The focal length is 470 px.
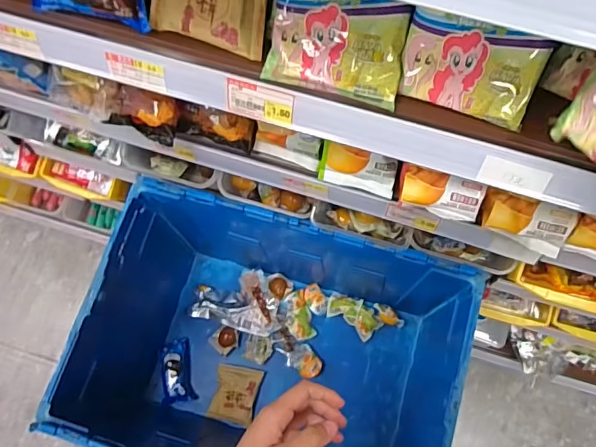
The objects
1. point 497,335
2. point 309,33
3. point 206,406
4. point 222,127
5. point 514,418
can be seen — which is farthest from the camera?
point 514,418

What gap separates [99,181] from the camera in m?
1.060

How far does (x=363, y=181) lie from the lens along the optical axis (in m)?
0.600

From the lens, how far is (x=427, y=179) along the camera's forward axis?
1.801ft

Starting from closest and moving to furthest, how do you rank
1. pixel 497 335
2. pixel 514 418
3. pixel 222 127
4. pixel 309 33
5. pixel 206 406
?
pixel 309 33 → pixel 222 127 → pixel 206 406 → pixel 497 335 → pixel 514 418

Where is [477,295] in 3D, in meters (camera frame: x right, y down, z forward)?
(0.275, 0.111, 0.703)

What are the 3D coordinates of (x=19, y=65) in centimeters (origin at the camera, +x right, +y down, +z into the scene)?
(-33.4, -18.8, 61.1)

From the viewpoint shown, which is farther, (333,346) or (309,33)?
(333,346)

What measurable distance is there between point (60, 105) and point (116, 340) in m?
0.394

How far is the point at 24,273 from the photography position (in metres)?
1.490

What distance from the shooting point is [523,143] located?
434 mm

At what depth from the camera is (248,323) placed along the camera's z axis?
3.136 ft

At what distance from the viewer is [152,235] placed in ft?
2.818

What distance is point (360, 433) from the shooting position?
2.981ft

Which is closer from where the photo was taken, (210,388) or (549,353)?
(210,388)

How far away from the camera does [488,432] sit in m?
1.275

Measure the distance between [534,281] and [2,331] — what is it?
143.1 centimetres

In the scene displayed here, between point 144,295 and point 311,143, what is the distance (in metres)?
0.492

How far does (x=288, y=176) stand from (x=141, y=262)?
36.0cm

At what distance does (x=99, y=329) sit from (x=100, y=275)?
91mm

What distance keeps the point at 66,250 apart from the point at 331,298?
0.960 metres

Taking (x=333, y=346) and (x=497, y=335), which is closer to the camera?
(x=333, y=346)

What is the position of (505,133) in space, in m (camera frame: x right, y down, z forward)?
(0.194, -0.082, 0.438)
